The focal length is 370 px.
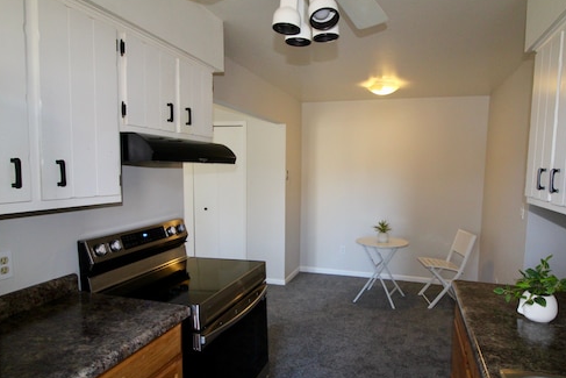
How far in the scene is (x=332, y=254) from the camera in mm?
5234

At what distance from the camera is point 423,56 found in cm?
311

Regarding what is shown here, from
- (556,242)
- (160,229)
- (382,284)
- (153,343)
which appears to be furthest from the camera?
(382,284)

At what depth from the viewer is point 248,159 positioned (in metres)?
4.85

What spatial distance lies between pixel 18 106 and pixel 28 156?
0.56ft

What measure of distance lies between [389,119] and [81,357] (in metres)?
4.51

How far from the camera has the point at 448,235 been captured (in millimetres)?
4722

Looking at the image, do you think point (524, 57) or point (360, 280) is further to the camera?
point (360, 280)

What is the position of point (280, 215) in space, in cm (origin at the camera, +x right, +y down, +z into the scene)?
(-2, 35, 473)

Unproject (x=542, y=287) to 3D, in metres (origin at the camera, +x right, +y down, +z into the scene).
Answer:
(1.05, 0.40, 1.41)

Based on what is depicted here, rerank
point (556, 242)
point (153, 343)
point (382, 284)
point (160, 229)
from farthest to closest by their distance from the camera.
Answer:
point (382, 284) → point (556, 242) → point (160, 229) → point (153, 343)

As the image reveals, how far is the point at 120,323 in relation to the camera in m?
1.41

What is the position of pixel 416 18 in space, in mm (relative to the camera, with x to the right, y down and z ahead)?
(849, -1075, 2366)

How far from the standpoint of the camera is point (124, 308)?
5.13ft

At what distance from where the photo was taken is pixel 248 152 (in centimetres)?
485

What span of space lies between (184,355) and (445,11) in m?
2.37

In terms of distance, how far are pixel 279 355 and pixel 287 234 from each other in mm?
2014

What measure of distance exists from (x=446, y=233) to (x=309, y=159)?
2.11m

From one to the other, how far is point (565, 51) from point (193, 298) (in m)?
1.93

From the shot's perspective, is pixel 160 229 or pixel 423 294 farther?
pixel 423 294

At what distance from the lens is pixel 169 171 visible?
8.17ft

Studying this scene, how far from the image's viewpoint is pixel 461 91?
432 centimetres
